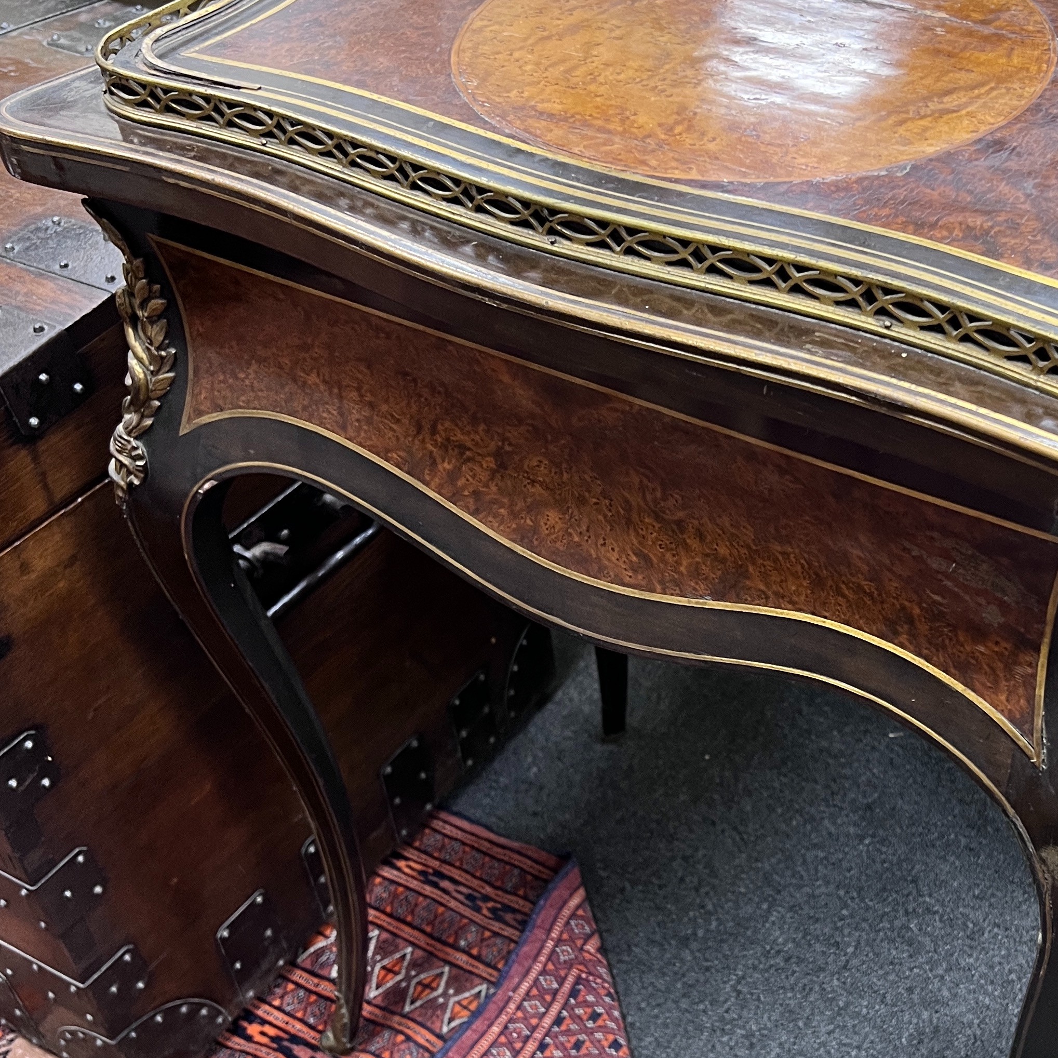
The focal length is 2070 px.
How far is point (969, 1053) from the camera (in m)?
1.402
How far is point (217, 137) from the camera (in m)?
0.940
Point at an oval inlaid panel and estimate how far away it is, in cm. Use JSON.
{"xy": [752, 55], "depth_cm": 97.8}
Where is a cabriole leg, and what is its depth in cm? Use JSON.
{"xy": [265, 698], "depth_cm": 118.8}
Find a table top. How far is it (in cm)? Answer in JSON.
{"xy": [810, 108], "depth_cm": 93.6}
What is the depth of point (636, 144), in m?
0.914
